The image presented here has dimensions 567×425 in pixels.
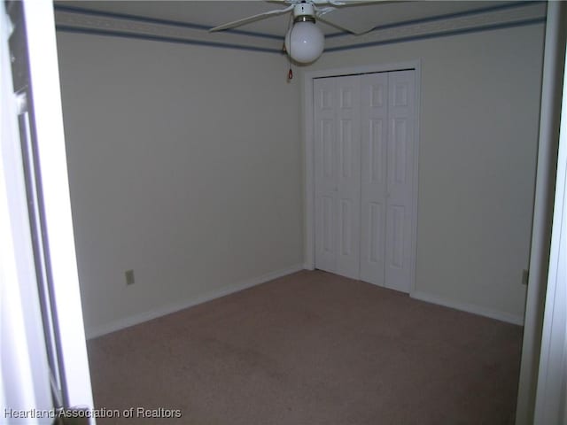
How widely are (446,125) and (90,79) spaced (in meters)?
2.82

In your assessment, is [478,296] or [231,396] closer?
[231,396]

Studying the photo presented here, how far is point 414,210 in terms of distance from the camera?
13.4ft

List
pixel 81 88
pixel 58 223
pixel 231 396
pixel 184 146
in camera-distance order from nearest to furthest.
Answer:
1. pixel 58 223
2. pixel 231 396
3. pixel 81 88
4. pixel 184 146

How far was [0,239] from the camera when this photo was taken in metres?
0.69

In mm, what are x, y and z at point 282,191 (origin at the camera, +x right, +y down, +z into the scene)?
(-14, -220, 4742)

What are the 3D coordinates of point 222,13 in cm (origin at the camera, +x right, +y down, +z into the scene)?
(-45, -149, 336)

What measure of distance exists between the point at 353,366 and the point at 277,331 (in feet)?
2.42

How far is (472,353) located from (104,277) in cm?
281

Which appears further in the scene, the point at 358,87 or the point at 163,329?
the point at 358,87

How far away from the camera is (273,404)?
2668mm

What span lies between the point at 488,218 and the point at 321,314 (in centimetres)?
159

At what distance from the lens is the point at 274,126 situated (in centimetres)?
456

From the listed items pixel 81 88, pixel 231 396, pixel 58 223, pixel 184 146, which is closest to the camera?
pixel 58 223

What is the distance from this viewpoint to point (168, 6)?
3.15m

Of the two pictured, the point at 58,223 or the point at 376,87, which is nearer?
the point at 58,223

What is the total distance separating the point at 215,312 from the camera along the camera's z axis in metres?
3.96

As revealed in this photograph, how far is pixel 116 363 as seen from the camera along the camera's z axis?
3127 mm

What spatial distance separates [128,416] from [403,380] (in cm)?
169

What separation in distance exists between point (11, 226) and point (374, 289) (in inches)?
157

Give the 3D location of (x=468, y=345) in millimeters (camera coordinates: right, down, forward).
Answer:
(1351, 975, 3289)

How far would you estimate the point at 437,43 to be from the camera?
146 inches

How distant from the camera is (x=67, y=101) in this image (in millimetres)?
3203
